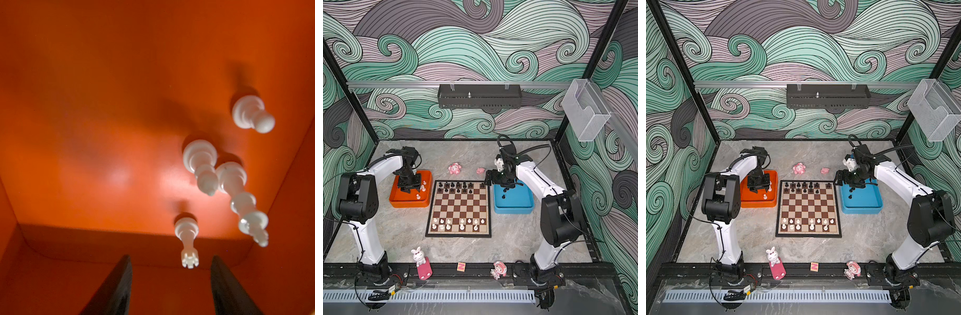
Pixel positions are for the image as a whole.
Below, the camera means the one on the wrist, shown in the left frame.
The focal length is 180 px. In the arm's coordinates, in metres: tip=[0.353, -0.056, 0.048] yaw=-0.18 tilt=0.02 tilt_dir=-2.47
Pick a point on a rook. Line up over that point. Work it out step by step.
Rook: pixel (186, 239)
Where the gripper would land: (169, 212)
Offset right in the picture ~ 0.011 m
Offset up in the picture ~ -0.011 m
Picture right, in the arm's axes = (cos(yaw), sin(yaw)) = (cos(-0.18), sin(-0.18)) = (0.984, -0.179)
Picture up, in the arm's axes = (-sin(yaw), cos(yaw)) = (0.179, 0.984)
Move = offset right * picture right + offset up * picture up = 0.011 * (0.984, -0.179) + (-0.011) * (0.179, 0.984) = (0.009, -0.013) m
New position = tip + move = (0.353, -0.056) + (0.009, -0.013) = (0.362, -0.069) m
Length of the move = sqrt(0.009**2 + (-0.013)**2) = 0.016 m
Lined up before the move (within 0.02 m)? 0.016 < 0.02, so yes
